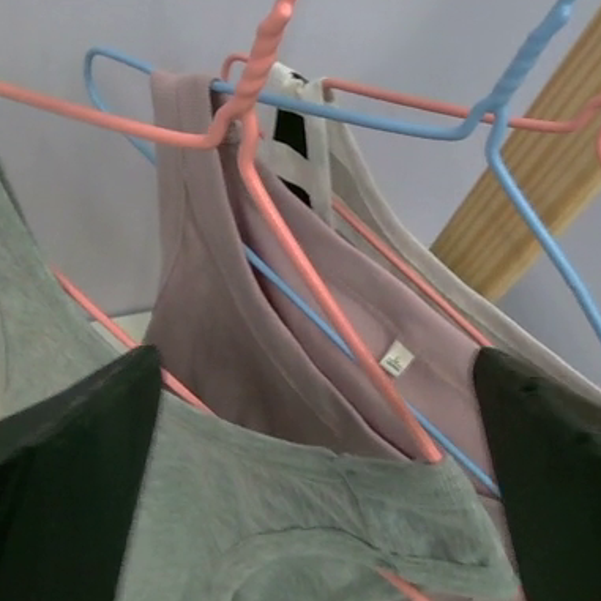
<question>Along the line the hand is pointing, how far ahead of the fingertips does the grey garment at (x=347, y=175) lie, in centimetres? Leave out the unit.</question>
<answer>16.6</answer>
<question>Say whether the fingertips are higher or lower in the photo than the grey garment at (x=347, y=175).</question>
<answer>lower</answer>
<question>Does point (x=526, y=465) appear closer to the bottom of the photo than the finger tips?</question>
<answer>yes</answer>
